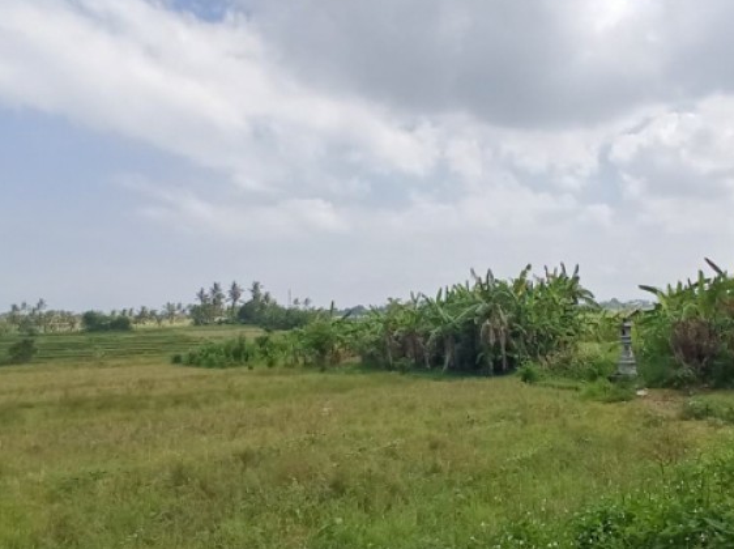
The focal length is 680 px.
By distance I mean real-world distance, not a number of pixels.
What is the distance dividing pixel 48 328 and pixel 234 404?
4654cm

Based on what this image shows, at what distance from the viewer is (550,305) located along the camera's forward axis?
690 inches

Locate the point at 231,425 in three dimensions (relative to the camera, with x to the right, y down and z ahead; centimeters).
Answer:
(-186, 213, 972)

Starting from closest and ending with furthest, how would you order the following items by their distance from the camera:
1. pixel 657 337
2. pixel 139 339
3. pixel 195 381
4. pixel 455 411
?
pixel 455 411, pixel 657 337, pixel 195 381, pixel 139 339

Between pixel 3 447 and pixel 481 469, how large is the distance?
20.2ft

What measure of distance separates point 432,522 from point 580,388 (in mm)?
8165

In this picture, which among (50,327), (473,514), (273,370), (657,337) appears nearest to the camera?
(473,514)

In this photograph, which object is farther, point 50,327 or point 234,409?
point 50,327

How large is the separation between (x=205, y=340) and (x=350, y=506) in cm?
3195

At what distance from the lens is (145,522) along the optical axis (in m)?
5.31

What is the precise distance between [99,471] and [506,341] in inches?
469

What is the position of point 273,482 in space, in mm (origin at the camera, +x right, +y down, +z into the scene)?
(-814, 1877, 6153)

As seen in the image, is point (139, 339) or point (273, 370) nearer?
point (273, 370)

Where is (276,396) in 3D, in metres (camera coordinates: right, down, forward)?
(-1.72, 2.41, 13.43)

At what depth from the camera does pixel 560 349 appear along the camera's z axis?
16615 millimetres

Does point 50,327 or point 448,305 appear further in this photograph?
point 50,327

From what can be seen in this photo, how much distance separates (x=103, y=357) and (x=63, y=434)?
937 inches

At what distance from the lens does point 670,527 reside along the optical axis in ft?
10.6

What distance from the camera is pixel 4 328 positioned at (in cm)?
5260

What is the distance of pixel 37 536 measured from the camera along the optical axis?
17.0 ft

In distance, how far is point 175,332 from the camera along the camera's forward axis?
157 feet

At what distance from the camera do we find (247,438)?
849 centimetres

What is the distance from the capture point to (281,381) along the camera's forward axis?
642 inches
